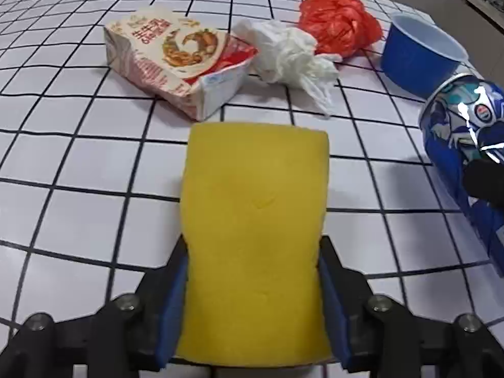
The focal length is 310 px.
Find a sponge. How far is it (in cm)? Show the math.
Location: (254, 182)
Edges: (186, 243), (318, 246)
Apparent size = √((318 - 186)² + (246 - 243)²) = 132 px
Physical size ≈ 4.7 cm
Depth = focal length · physical size / apparent size = 310 · 4.7 / 132 = 11.0 cm
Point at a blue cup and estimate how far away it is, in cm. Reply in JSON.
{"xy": [421, 56], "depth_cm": 22.3}
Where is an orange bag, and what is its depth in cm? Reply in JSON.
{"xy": [342, 28], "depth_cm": 24.2}
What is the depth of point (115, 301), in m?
0.07
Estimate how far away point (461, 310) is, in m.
0.13
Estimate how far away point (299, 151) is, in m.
0.13
